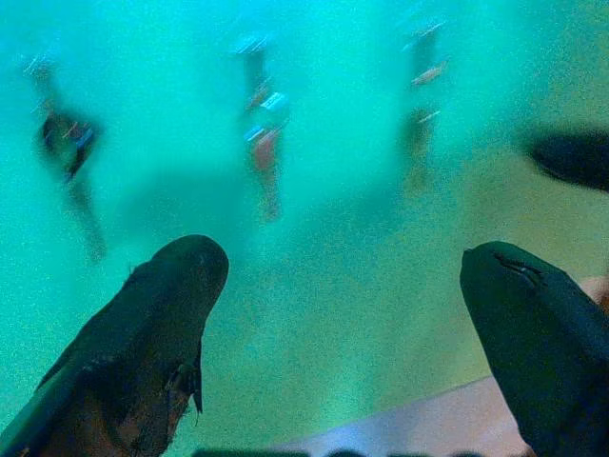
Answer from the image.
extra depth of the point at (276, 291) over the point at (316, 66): 61 millimeters
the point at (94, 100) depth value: 160 millimeters
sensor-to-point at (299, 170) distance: 211 millimeters
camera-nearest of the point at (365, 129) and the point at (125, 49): the point at (125, 49)
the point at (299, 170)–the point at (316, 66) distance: 54 millimeters
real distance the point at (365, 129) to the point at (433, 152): 50 millimeters
